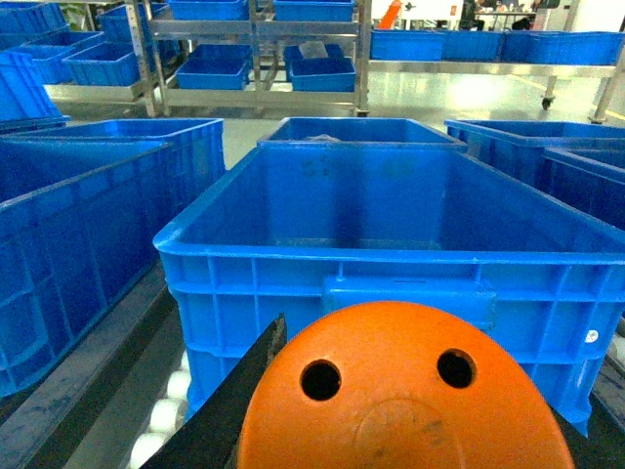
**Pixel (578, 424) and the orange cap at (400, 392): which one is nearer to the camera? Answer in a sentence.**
Out of pixel (578, 424) and the orange cap at (400, 392), closest to the camera is the orange cap at (400, 392).

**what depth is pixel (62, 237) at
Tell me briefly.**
Measured from the camera, pixel (62, 237) is 38.1 centimetres away.

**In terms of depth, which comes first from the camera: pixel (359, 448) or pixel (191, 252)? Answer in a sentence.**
Weighing pixel (359, 448) against pixel (191, 252) for camera distance, the nearer is pixel (359, 448).

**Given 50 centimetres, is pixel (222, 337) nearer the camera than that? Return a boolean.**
true

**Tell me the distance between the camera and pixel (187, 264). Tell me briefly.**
The distance between the lens and pixel (187, 264) is 24.4 centimetres.

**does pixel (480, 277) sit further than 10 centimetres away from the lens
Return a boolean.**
true

